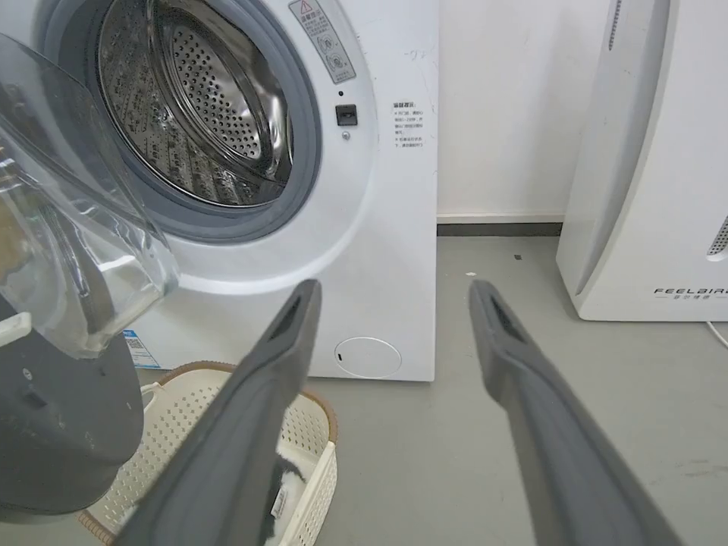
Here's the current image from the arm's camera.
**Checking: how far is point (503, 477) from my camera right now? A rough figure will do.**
21 inches

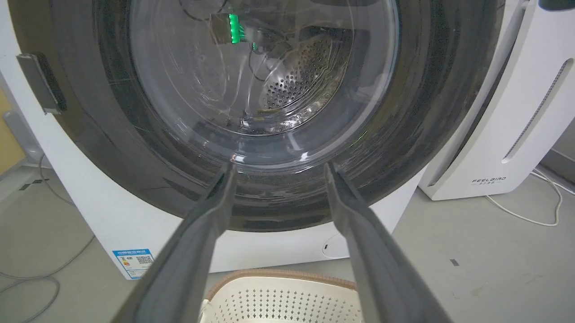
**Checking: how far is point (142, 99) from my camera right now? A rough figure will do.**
11 inches

